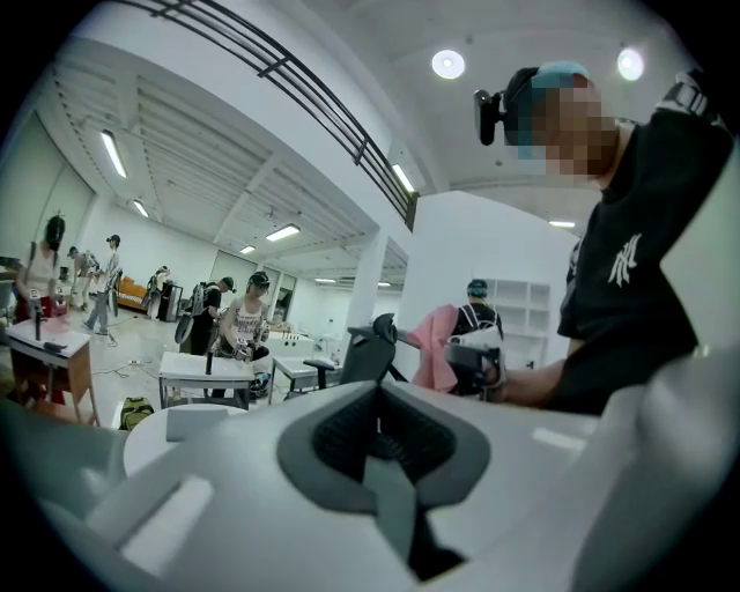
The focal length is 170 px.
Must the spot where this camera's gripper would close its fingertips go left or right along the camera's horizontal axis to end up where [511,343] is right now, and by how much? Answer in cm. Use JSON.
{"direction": "right", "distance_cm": 163.0}

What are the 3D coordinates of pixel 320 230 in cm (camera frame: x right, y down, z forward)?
(-112.8, -131.8, 339.6)

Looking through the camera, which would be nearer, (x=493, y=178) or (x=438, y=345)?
(x=438, y=345)

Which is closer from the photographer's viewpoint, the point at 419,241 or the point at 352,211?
the point at 352,211

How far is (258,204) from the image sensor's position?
2.592 metres

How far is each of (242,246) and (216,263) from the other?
138.0 centimetres

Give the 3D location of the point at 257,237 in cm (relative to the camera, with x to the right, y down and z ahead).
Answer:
(-331.7, -159.4, 421.9)

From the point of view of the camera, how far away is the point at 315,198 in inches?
92.41

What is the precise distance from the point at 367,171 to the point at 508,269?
8.071 ft

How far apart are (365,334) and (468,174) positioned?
6137mm

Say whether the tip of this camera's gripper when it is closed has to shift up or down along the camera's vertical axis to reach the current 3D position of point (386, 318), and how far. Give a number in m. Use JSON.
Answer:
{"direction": "down", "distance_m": 0.106}

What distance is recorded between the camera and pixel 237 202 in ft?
7.351

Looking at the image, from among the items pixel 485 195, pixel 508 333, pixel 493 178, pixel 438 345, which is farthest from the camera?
pixel 485 195

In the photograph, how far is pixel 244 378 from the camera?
1.122 m

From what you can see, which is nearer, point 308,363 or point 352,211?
point 308,363

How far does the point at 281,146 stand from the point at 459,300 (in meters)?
2.736

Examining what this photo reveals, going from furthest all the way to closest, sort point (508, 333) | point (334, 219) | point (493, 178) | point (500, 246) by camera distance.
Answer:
1. point (493, 178)
2. point (334, 219)
3. point (500, 246)
4. point (508, 333)

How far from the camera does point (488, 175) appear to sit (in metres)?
4.373

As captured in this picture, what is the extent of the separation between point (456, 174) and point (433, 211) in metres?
3.317

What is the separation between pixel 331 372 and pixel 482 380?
6.542 feet

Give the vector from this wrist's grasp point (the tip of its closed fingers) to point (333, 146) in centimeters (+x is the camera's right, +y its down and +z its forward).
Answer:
(-47.2, -169.8, 145.0)

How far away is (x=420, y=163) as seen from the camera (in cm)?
372.4

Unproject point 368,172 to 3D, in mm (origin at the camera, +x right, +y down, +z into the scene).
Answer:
(-108, -1833, 2313)

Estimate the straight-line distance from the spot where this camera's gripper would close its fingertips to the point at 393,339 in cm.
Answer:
97.3

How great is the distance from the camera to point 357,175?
192.1 centimetres

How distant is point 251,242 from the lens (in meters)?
4.599

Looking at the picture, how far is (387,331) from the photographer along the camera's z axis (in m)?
1.063
